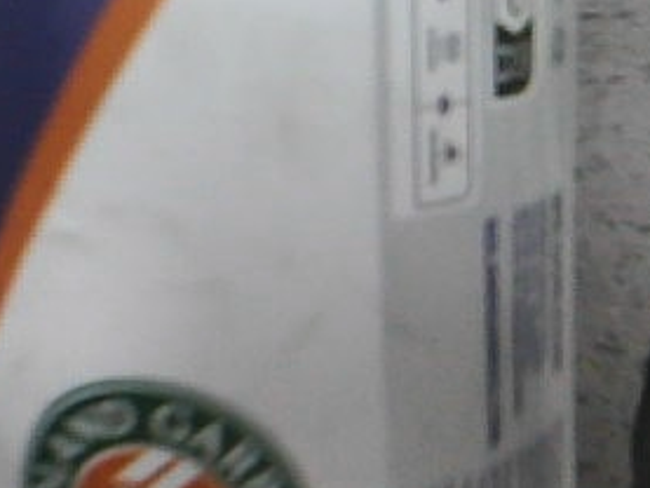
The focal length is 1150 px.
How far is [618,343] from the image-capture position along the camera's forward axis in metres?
0.201

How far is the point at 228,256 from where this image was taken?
85 mm

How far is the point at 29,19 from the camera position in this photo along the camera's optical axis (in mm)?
80

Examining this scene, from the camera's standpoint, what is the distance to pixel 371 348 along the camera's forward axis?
0.089 meters

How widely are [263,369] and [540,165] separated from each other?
3.1 cm

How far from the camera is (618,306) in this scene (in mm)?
199

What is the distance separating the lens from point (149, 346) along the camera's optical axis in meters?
0.086

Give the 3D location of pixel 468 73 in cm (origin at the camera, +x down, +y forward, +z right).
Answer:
(-1.3, 8.9, 1.1)

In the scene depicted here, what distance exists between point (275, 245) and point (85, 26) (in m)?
0.021

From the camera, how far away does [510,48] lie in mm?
92

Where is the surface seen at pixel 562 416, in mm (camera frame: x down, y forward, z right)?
(16, 113, 22)

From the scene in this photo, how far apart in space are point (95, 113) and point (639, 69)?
0.127 m

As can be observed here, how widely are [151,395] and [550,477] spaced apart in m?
0.042

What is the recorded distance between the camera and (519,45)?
9.3 centimetres

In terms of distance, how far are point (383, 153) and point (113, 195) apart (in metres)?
0.020

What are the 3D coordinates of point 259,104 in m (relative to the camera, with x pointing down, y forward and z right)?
(-0.010, 0.082, -0.005)

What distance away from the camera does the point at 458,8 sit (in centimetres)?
8.7
